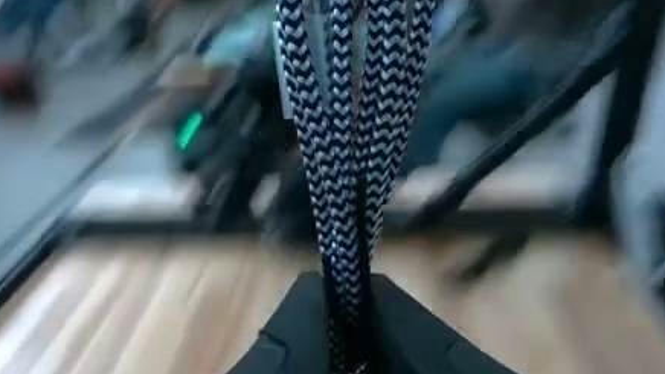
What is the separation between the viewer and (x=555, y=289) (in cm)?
53.5

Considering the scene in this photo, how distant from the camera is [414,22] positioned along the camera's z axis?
3.55 inches

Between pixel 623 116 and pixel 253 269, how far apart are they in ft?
1.493

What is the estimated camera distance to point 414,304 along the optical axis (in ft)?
0.286

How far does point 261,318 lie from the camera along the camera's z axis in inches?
20.63

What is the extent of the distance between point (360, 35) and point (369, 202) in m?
0.030

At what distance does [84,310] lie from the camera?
552mm

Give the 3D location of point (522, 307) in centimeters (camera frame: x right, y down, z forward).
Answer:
(19.7, 12.6, 51.3)

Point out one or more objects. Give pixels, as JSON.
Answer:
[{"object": "grey braided cable", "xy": [345, 118]}]

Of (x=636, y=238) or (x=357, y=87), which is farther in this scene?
(x=636, y=238)

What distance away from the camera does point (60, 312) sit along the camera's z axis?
21.70 inches

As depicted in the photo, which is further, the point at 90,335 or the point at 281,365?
the point at 90,335

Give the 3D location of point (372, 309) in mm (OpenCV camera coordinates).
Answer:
(7, 22, 87)

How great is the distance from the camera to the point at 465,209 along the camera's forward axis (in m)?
0.656

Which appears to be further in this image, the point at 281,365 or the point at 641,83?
the point at 641,83

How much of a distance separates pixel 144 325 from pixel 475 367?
52.5cm

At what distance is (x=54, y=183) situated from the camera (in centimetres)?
285.0

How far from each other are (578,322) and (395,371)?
0.491 meters
